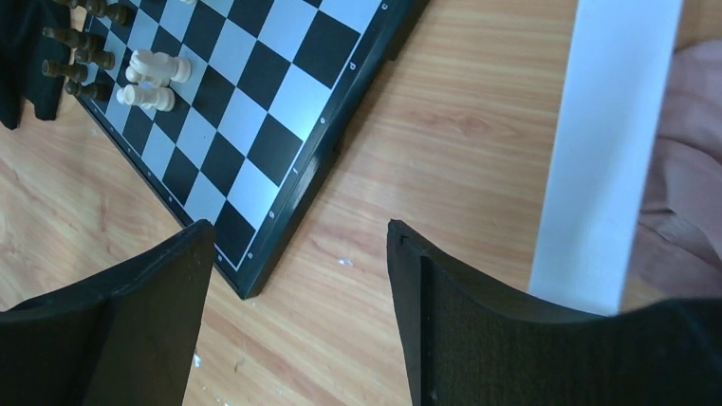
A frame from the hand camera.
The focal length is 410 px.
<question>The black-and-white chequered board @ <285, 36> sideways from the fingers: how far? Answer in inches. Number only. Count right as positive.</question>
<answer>-0.5</answer>
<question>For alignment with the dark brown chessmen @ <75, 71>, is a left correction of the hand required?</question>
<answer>yes</answer>
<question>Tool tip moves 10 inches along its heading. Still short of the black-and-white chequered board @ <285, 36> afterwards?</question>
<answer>no</answer>
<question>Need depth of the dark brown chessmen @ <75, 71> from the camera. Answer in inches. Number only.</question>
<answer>13.9</answer>
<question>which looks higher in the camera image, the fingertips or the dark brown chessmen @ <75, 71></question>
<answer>the dark brown chessmen @ <75, 71></answer>
